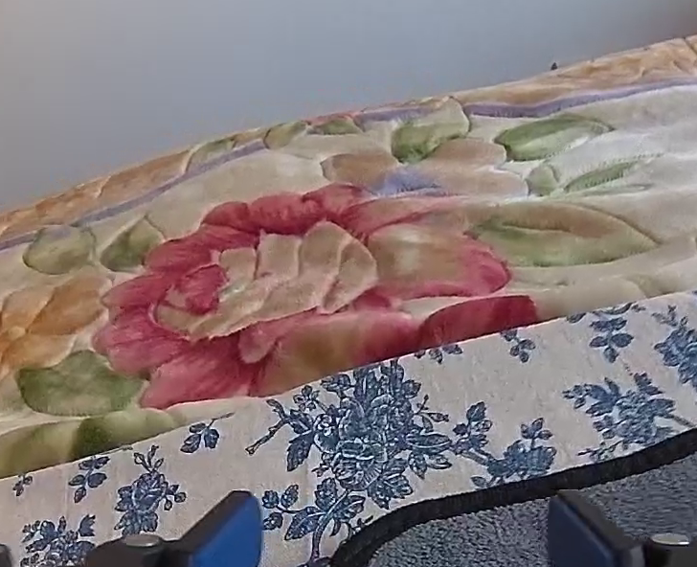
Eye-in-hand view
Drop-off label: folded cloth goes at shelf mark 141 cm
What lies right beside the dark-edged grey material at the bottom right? The cloth with blue flowers
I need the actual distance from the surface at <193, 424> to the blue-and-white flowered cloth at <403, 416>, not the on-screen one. That's roughly 97 millimeters.
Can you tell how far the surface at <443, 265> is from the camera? The surface at <443, 265> sits about 418 millimeters away.
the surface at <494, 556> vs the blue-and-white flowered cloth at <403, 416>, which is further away Probably the blue-and-white flowered cloth at <403, 416>.
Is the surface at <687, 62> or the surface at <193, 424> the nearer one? The surface at <193, 424> is closer to the camera.
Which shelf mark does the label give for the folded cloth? 141 cm
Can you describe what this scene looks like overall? A thick, plush fabric with a large pink flower and green leaves stretches across the view, with a plain grey surface behind it. In front of it is a pale cloth printed with blue flowers, and a grey textured piece with a black edge sits at the lower right. Two gripper fingers with blue inner faces poke in from the bottom.
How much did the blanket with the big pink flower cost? The photo can't tell me what the blanket cost.
